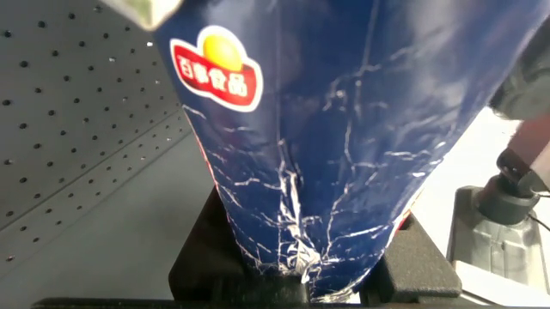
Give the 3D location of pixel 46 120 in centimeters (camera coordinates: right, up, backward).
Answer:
(-20.9, 3.5, -25.7)

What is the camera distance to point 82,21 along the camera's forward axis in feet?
0.804

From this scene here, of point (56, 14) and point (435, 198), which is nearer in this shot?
point (56, 14)

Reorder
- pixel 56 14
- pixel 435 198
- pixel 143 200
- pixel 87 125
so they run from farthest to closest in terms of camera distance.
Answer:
1. pixel 435 198
2. pixel 143 200
3. pixel 87 125
4. pixel 56 14

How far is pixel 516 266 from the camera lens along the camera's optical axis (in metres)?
0.473

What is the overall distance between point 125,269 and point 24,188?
0.409ft

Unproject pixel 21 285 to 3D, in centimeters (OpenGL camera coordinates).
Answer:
(-25.0, -12.6, -27.7)

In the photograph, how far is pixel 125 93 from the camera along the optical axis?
12.55 inches

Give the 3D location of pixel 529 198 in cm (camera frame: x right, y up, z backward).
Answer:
(44.4, -7.1, -48.3)

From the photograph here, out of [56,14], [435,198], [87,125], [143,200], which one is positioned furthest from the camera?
[435,198]

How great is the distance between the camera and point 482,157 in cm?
66.4

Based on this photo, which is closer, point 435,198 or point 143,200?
point 143,200

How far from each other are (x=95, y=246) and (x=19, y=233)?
6.9 cm

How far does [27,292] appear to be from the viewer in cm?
27.3

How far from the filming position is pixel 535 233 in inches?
20.14

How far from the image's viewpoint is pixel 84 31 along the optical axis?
25.0cm

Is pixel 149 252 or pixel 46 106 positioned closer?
pixel 46 106

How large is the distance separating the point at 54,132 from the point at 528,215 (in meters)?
0.743

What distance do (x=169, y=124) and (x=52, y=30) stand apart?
18.6 centimetres

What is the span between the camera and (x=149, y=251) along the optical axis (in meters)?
0.316

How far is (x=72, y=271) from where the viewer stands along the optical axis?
291 millimetres

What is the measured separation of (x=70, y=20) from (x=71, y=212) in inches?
8.18

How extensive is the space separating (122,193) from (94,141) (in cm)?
8.3
